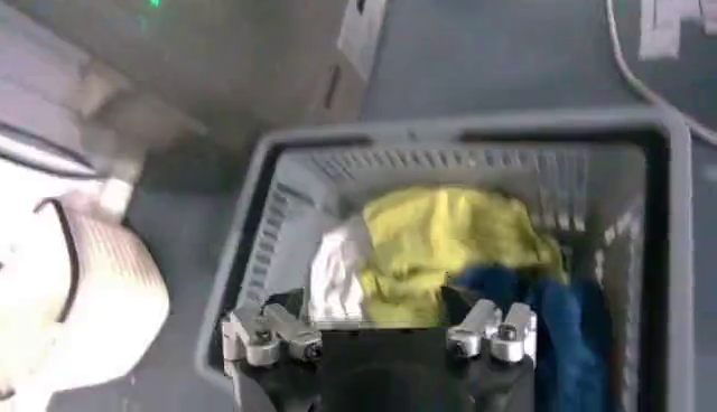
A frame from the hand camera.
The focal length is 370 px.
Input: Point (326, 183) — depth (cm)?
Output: about 54.6 centimeters
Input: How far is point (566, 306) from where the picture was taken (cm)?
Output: about 31.1 centimeters
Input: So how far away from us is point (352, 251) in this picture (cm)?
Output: about 54.0 centimeters
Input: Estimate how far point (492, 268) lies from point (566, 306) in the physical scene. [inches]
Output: about 3.4 inches
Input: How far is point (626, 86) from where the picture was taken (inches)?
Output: about 17.8 inches
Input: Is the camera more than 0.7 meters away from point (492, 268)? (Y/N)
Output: N
